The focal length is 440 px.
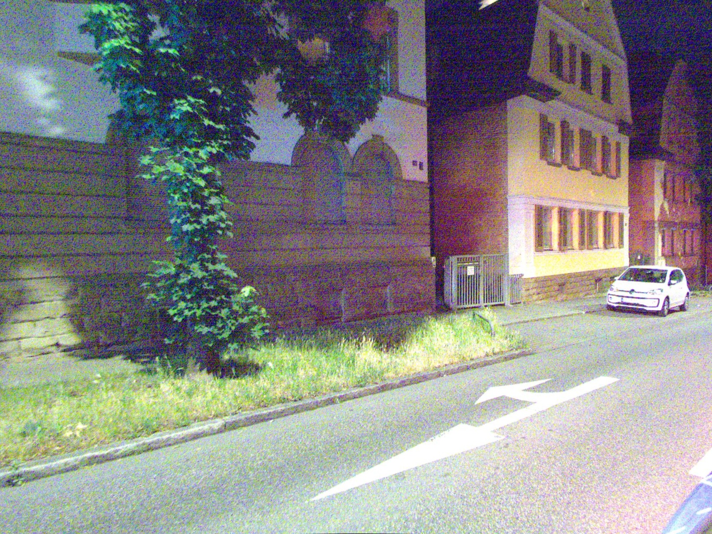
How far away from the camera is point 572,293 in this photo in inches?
656

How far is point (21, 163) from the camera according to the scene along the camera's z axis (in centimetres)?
605

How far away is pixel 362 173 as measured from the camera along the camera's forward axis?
9.91 meters

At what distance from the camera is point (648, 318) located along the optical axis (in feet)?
39.8

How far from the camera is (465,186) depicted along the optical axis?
53.6 feet

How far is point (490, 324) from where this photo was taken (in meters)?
8.22

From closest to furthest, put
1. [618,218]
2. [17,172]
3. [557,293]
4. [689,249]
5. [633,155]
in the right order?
[17,172] → [557,293] → [618,218] → [633,155] → [689,249]

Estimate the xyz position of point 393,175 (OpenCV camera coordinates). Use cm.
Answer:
(92, -214, 1068)

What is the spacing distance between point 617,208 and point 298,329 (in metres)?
16.9

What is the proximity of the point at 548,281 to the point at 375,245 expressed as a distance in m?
8.24

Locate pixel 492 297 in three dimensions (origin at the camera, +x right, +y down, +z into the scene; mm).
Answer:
(4266, 928, 13727)

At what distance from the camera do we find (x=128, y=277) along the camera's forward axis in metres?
6.93

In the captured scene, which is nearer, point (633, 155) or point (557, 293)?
point (557, 293)

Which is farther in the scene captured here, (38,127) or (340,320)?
(340,320)

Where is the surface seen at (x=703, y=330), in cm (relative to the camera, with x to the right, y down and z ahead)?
(800, 141, 1011)

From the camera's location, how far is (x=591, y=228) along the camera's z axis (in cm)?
1755

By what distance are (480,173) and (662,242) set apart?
1423cm

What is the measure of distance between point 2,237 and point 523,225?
1352cm

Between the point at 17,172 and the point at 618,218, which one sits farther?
the point at 618,218

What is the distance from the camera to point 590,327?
33.6 ft

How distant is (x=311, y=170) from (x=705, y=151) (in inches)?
1080

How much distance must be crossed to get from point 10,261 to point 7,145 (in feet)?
4.91

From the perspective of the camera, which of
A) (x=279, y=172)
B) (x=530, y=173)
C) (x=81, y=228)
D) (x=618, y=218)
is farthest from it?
(x=618, y=218)
